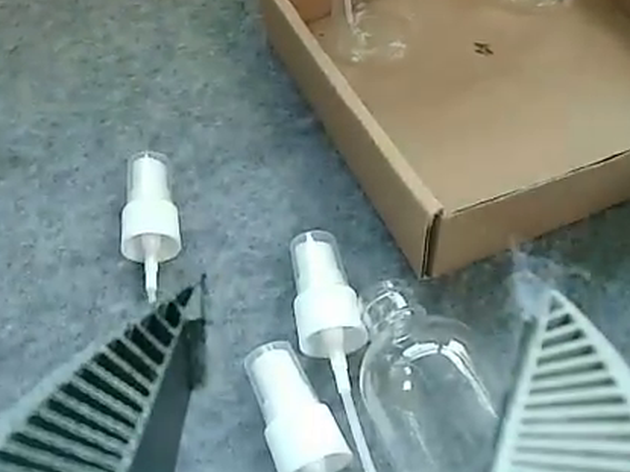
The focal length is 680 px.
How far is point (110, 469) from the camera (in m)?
0.091
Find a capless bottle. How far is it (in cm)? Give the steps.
Pixel: (424, 381)
Endpoints: (377, 434), (491, 396)
Span in the image = √((491 − 377)² + (434 − 396)²) = 120 px
Physical span ≈ 3.8 cm
Distance from the camera = focal length × physical span ÷ span in the image = 680 × 3.8 ÷ 120 = 21.5 cm
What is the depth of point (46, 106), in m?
0.331
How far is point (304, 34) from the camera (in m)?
0.272
